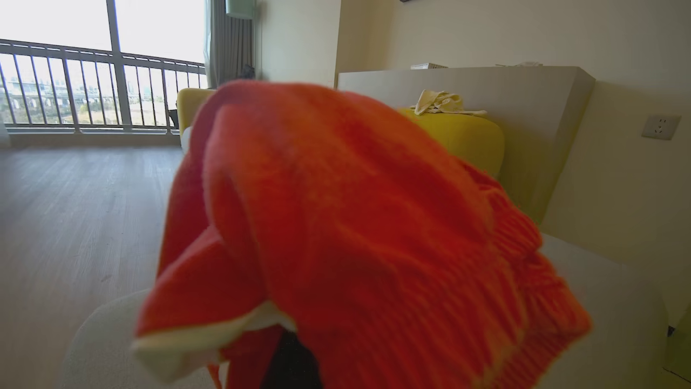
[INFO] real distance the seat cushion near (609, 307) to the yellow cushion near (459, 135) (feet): 1.8
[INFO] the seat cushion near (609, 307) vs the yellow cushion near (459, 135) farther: yellow cushion
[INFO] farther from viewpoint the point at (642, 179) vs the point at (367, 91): point at (367, 91)
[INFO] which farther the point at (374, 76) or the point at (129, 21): point at (129, 21)
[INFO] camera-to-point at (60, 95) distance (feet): 7.7
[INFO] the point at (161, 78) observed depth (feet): 9.0
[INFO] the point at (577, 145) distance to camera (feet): 3.3
